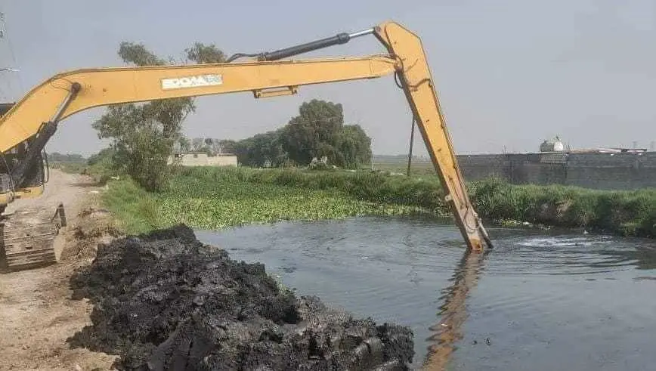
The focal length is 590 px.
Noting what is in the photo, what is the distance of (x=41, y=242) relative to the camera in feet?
35.1

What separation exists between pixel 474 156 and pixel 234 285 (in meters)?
26.3

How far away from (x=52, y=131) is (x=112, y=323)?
4.25 metres

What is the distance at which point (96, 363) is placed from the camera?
603cm

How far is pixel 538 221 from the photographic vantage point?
21250 millimetres

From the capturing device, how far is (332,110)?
2682 inches

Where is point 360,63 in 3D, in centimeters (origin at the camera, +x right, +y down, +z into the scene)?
(70, -260, 1260)

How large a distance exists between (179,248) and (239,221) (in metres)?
12.2

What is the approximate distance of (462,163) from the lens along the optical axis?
33031 millimetres

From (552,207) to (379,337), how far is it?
16.6 m

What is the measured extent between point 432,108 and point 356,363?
8.69m

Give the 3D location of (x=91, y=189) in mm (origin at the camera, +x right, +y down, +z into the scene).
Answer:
(-13043, 209, 32625)

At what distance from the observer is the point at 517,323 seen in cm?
897

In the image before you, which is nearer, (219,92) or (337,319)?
(337,319)

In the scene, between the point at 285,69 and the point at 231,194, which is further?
the point at 231,194

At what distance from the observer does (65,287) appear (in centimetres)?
934

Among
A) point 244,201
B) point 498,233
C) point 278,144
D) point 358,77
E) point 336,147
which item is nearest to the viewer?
point 358,77

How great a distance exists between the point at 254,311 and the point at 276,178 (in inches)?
1495

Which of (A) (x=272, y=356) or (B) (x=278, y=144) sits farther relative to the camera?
(B) (x=278, y=144)

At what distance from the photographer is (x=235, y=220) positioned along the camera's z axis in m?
22.2

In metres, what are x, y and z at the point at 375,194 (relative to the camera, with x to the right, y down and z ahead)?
(2.54, 0.48, 31.22)

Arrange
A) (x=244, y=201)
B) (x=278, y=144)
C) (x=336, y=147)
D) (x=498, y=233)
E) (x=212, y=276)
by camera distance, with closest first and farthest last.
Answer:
(x=212, y=276)
(x=498, y=233)
(x=244, y=201)
(x=336, y=147)
(x=278, y=144)

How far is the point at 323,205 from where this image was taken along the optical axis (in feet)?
88.0
